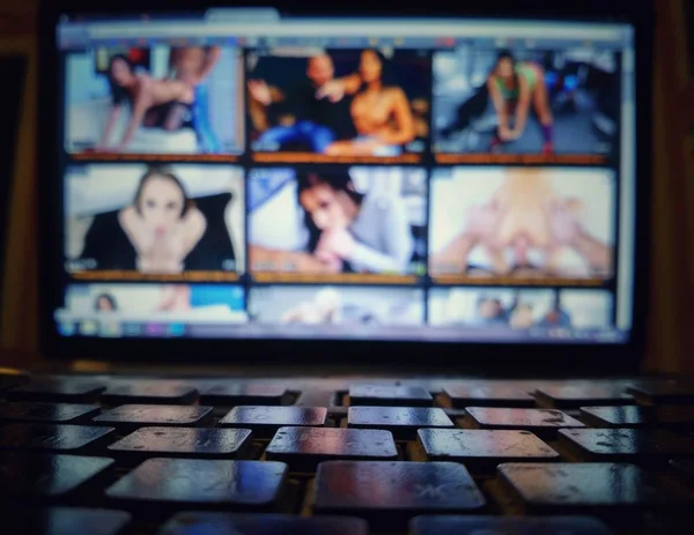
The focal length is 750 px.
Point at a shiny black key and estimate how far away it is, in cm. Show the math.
Position in the image: (585, 490)
Edge pixels: (500, 483), (687, 497)
Span in pixels = sqrt((687 - 500)^2 + (497 - 483)^2) = 188 px
Real span ≈ 1.6 cm
Distance from the camera = focal length * real span / span in pixels = 750 * 1.6 / 188 = 6.4 cm
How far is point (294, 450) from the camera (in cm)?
7.0
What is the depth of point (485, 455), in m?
0.069
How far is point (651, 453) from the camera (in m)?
0.070
